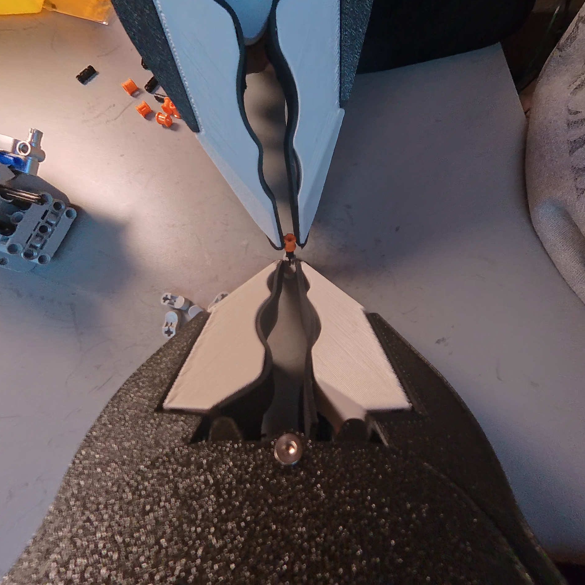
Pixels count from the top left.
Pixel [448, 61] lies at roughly 7.4 inches from the camera.
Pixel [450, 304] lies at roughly 5.8 inches from the camera.
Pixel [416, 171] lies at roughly 6.6 inches from the camera.
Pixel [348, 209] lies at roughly 6.4 inches from the camera.
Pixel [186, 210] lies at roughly 6.6 inches from the camera.
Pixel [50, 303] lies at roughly 6.1 inches from the camera.
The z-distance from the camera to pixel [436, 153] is 6.7 inches.
